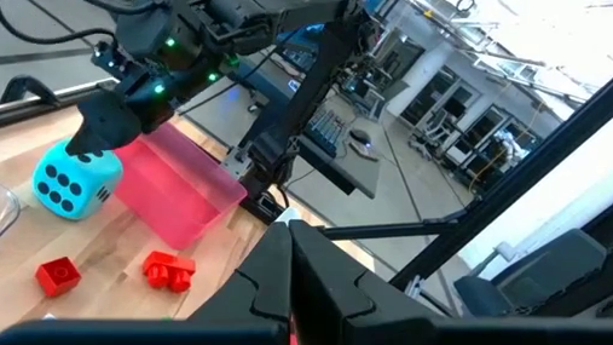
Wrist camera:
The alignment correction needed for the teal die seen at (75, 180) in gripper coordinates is 23cm left and 12cm down.
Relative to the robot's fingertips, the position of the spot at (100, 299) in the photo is lower.
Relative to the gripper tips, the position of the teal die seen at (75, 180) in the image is higher.
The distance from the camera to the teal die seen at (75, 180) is 48cm.
